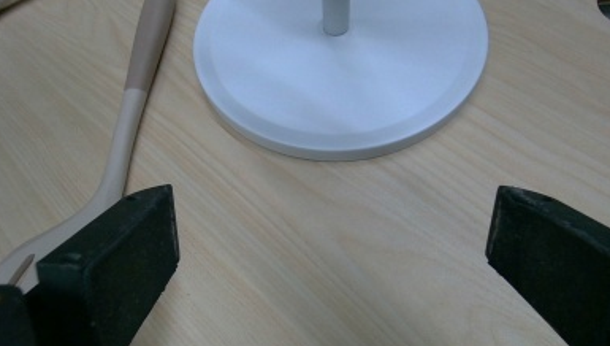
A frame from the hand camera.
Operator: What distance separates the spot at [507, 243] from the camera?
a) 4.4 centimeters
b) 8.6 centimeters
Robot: b
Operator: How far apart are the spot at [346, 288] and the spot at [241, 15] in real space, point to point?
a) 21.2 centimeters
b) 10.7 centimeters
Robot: a
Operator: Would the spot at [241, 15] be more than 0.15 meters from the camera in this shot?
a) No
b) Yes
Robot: b
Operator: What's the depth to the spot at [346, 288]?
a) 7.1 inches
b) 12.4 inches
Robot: a
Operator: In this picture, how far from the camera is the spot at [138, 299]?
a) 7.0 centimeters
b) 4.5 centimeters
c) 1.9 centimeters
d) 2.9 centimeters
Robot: a
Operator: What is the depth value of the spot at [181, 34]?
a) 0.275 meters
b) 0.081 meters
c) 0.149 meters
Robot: a
